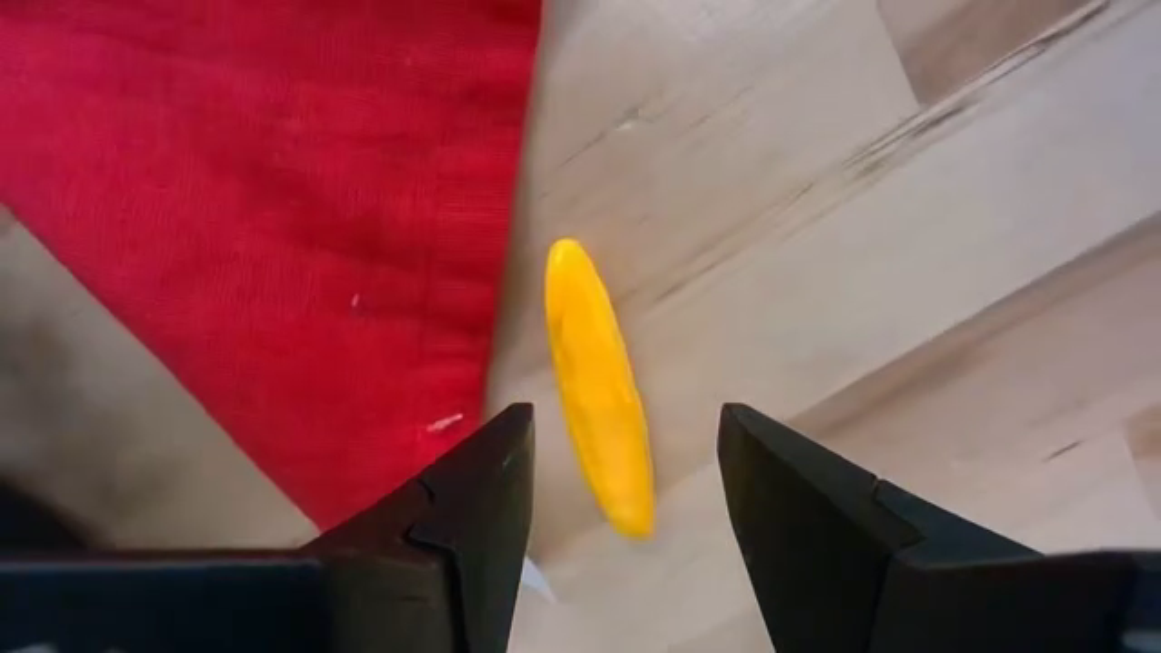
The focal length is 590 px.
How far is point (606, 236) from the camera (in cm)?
11.3
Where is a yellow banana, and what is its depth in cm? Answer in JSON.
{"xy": [590, 360], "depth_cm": 11.6}
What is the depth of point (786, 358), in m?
0.124
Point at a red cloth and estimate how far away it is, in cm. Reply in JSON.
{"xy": [260, 146], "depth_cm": 10.1}
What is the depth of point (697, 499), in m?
0.137
